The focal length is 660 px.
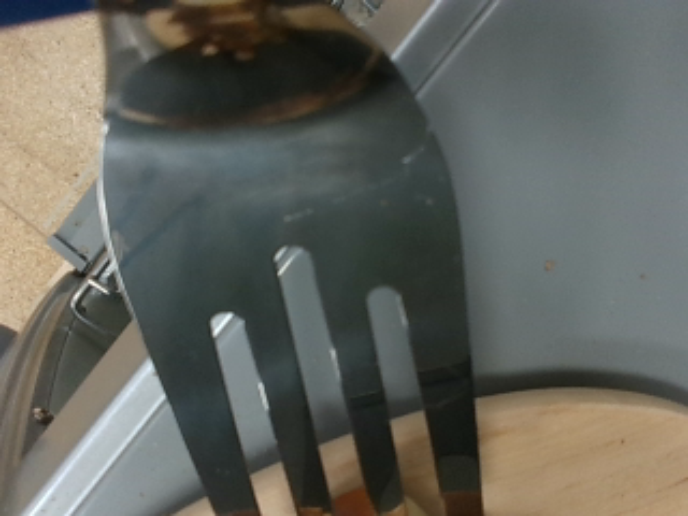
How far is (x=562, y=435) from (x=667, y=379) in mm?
37

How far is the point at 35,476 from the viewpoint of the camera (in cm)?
16.6

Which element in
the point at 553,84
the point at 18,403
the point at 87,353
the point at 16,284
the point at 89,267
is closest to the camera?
the point at 553,84

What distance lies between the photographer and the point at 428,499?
0.146 m

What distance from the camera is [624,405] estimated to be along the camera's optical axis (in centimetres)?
14.7

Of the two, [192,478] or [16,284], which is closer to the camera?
[192,478]

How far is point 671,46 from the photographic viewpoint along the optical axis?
14.4 centimetres

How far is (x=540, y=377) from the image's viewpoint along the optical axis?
160 millimetres

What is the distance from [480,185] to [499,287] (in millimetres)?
24

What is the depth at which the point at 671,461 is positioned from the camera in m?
0.152

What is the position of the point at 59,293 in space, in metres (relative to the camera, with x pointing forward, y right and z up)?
(0.288, -0.128, -0.017)

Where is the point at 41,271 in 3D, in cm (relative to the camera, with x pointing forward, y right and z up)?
(38.8, -18.3, -1.0)

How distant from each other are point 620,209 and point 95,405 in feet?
0.435

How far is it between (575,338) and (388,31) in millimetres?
84

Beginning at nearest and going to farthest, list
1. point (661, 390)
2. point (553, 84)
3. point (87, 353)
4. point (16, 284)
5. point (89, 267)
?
point (553, 84)
point (661, 390)
point (87, 353)
point (89, 267)
point (16, 284)

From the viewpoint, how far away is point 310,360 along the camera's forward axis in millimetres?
145

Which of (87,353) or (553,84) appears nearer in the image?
(553,84)

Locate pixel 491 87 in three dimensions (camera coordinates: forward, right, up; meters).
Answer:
(0.142, 0.030, 0.036)

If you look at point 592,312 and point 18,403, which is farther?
point 18,403

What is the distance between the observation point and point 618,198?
0.151 metres

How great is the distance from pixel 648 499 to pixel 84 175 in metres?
0.329

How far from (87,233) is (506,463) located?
0.241 metres

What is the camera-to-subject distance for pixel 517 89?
0.143 meters
